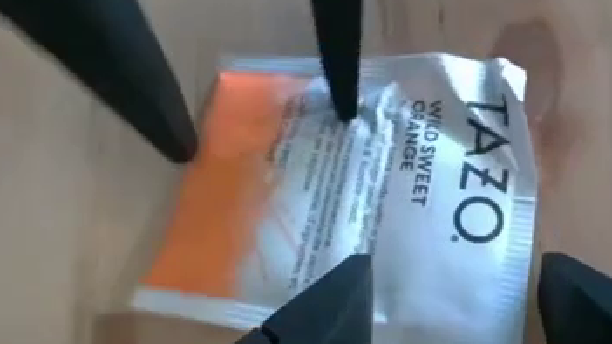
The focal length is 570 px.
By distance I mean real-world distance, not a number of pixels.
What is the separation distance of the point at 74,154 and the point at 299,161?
0.208ft

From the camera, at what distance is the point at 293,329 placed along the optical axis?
2.90 inches

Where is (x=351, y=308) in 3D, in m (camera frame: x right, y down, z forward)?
(0.007, 0.020, 0.081)

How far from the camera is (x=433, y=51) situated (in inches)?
4.80

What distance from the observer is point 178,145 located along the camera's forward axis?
12.9cm

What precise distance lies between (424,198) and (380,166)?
12 mm

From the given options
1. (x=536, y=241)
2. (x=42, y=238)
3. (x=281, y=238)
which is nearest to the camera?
(x=536, y=241)

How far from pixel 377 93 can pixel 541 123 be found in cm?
3.6

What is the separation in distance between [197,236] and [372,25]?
0.063m

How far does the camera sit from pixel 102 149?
153 millimetres

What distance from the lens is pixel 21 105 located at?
0.169 m

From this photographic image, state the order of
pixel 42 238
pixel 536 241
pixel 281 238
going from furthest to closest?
pixel 42 238, pixel 281 238, pixel 536 241

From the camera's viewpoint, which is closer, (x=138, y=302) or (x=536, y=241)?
(x=536, y=241)

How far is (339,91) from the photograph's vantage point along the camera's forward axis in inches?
4.76

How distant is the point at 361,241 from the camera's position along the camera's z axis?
11.7cm

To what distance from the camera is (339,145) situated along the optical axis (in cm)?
12.6

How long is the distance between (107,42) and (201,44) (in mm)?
40

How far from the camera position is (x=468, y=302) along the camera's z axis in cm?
10.5

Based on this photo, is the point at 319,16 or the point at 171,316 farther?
the point at 171,316

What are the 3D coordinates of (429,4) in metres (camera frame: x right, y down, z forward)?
(0.028, -0.038, 0.126)

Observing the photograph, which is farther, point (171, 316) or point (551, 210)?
point (171, 316)

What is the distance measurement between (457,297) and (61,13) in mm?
88

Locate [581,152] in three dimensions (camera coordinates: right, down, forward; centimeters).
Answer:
(5.4, -0.4, 10.3)
